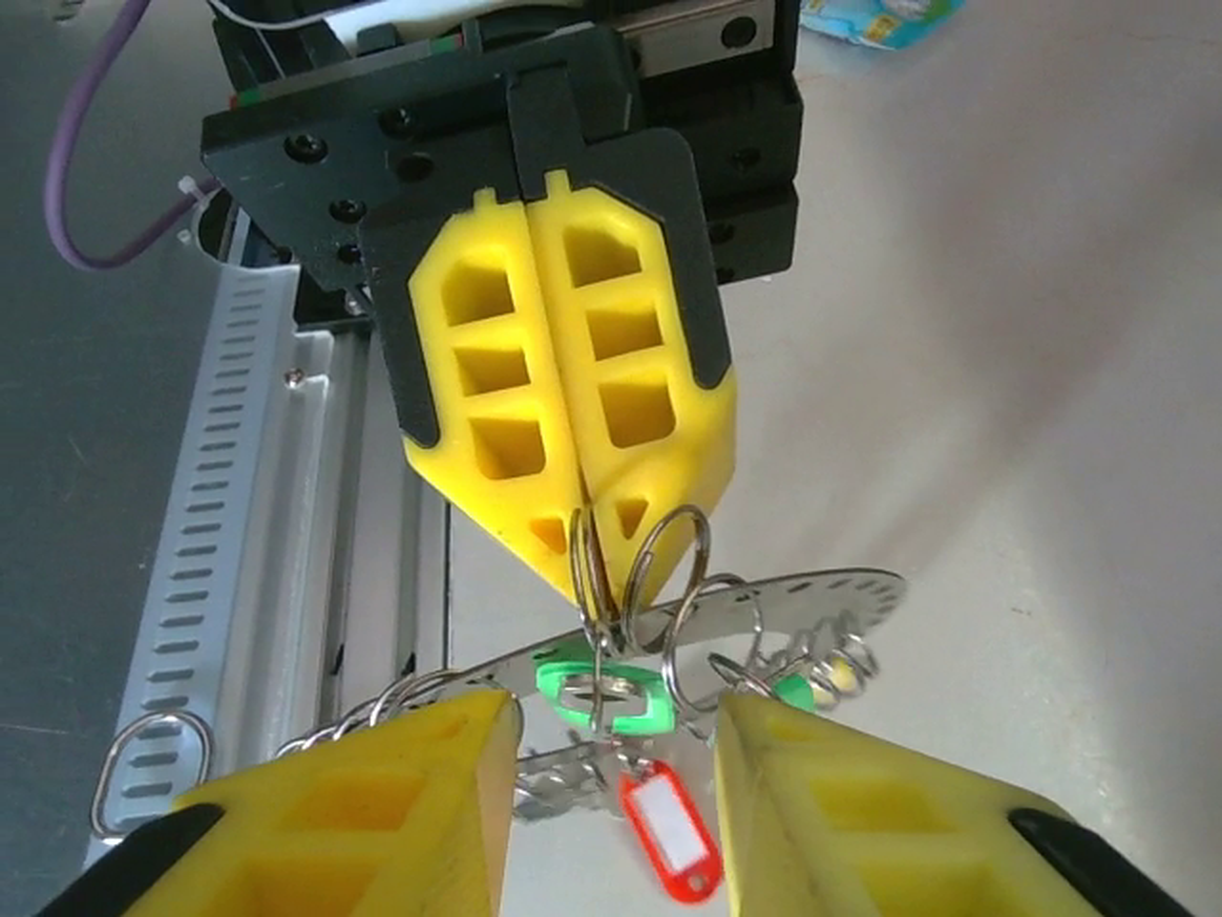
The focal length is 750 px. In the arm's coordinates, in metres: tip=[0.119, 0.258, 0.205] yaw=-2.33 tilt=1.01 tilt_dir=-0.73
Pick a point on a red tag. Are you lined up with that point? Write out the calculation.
Red tag: at (680, 849)
Going straight down, the gripper lands at: (637, 840)
Error right in the image ≈ 0.015 m
Error up in the image ≈ -0.003 m
Image right, in the arm's axes = (cos(yaw), sin(yaw)) = (cos(-2.33), sin(-2.33)) = (-0.688, -0.725)
Image up, in the arm's axes = (-sin(yaw), cos(yaw)) = (0.725, -0.688)
Move = error right * image right + error up * image up = 0.015 * (-0.688, -0.725) + (-0.003) * (0.725, -0.688) = (-0.012, -0.009) m
Goal = tip + move = (0.119, 0.258) + (-0.012, -0.009) = (0.107, 0.249) m
Distance to move = sqrt((-0.012)^2 + (-0.009)^2) = 0.015 m
Lined up (within 0.02 m)? 0.015 < 0.02, so yes
